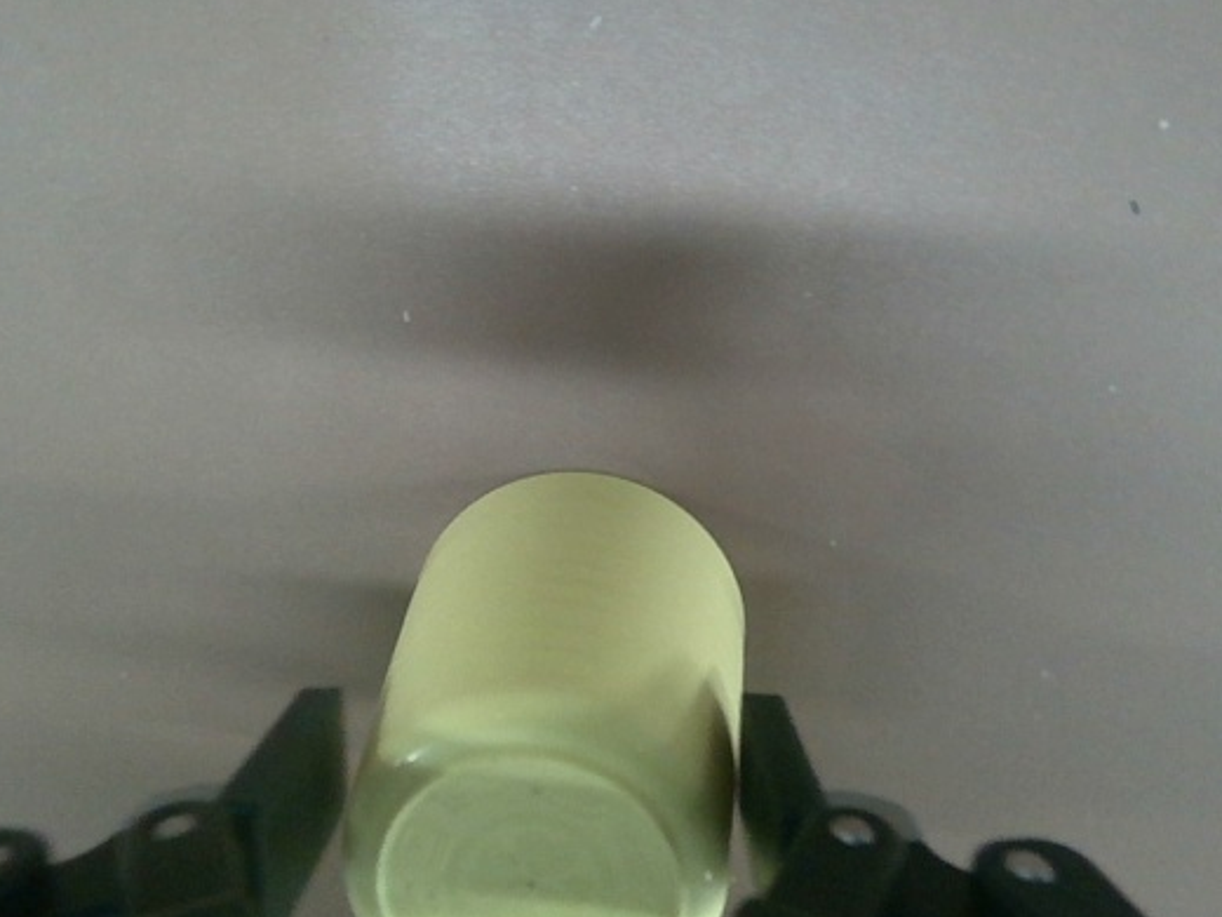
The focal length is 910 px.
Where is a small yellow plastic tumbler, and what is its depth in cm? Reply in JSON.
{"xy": [541, 805], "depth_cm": 12.3}
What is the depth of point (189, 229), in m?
0.195
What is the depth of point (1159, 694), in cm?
20.5
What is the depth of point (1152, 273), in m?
0.187
